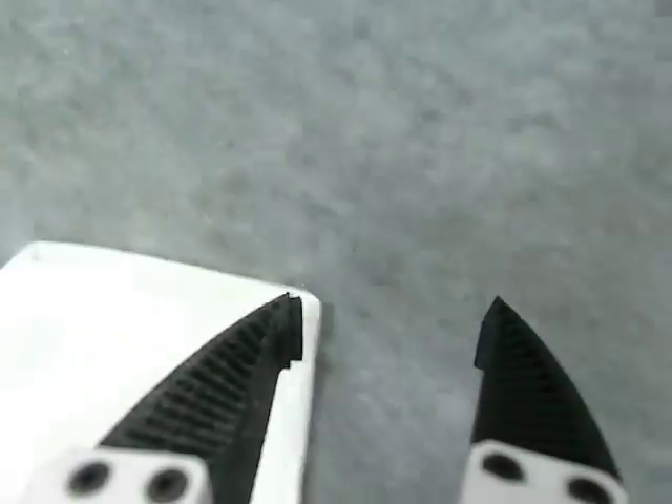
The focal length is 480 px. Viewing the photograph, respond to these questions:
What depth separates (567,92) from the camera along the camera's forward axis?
12.9 cm

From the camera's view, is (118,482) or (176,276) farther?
(176,276)

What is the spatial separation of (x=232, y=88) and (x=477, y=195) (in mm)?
75

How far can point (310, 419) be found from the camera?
0.152m

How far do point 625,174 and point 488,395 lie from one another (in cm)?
8.0

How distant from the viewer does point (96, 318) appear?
5.82 inches

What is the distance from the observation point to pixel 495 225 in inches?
5.39

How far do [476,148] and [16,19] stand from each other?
133 millimetres

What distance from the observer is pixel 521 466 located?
7.5 centimetres

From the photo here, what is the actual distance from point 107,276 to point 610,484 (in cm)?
13.5

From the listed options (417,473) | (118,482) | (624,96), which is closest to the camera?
(118,482)

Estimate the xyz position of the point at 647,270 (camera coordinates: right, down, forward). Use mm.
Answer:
(91, 7, 137)

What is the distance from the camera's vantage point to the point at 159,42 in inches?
5.20

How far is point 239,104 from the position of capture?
134 mm

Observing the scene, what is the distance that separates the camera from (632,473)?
0.150 meters

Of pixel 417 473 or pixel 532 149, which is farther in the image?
pixel 417 473

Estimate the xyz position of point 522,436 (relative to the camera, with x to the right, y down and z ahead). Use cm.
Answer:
(3.3, 3.3, 8.3)

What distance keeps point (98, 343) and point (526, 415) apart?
124 millimetres

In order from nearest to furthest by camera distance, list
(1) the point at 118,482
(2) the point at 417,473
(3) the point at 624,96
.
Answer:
(1) the point at 118,482 < (3) the point at 624,96 < (2) the point at 417,473

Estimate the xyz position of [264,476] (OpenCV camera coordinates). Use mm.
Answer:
(-21, 74, 155)

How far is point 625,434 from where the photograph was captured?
0.147 metres
